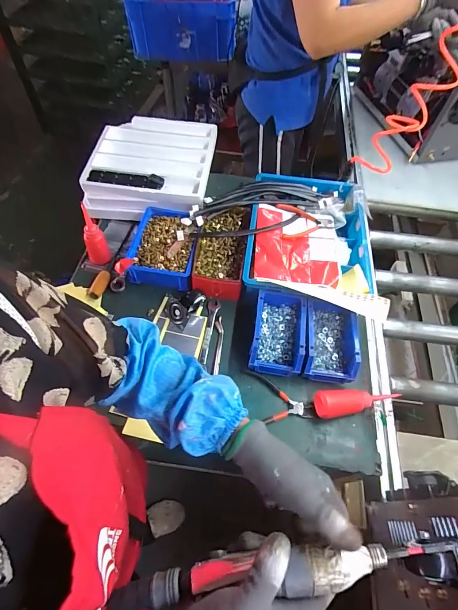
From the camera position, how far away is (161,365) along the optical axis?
0.403 m

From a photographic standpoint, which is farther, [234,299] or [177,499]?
[177,499]

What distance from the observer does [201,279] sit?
721mm

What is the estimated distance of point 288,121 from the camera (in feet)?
3.679

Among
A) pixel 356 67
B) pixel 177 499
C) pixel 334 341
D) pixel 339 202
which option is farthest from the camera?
pixel 356 67

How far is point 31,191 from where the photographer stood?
1881 millimetres

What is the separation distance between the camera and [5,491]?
212 mm

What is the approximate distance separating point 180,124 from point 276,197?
0.390 metres

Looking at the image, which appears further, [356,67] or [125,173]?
[356,67]

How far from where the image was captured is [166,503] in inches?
46.94

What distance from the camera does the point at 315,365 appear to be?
26.42 inches

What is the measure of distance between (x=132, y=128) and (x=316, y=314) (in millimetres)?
742

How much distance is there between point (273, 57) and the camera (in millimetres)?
1019

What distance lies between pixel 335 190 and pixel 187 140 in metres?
0.436

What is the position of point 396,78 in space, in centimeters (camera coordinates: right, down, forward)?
(57.5, -77.9, 113.5)

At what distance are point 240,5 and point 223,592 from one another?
200.7 cm

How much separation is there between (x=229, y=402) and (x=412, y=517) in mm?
313

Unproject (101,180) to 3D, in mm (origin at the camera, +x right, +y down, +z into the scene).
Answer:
(-314, -307, 813)

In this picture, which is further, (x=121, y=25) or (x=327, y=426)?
(x=121, y=25)

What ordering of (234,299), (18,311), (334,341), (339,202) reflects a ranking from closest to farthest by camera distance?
1. (18,311)
2. (334,341)
3. (234,299)
4. (339,202)

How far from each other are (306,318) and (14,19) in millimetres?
2319

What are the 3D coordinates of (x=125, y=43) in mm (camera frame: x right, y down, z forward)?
(-638, -1618, 2040)

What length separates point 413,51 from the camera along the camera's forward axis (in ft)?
3.526
